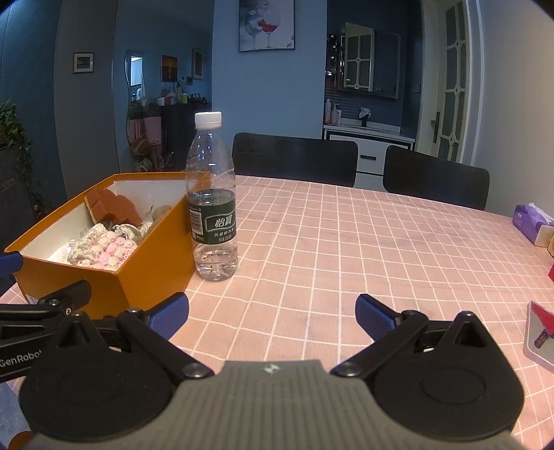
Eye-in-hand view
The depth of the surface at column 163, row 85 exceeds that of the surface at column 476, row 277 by 7.8 ft.
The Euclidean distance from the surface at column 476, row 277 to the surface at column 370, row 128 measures 7.2 ft.
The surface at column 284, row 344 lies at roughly 0.9 ft from the camera.
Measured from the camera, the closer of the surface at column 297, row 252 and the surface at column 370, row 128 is the surface at column 297, row 252.
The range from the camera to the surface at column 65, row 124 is 4.9 ft.
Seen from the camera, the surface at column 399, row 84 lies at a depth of 6.5 ft.
